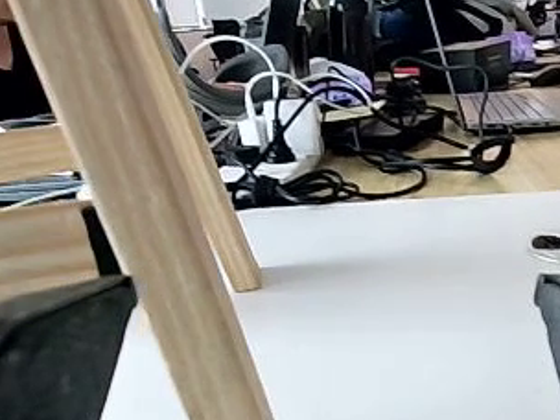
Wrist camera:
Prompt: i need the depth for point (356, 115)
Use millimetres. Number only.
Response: 756

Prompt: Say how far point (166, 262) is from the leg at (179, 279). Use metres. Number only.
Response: 0.005

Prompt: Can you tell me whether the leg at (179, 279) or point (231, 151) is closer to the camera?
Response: leg at (179, 279)

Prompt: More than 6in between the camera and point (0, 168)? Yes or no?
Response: Yes.

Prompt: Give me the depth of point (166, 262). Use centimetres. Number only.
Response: 13.5

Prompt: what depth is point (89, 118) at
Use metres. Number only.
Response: 0.130

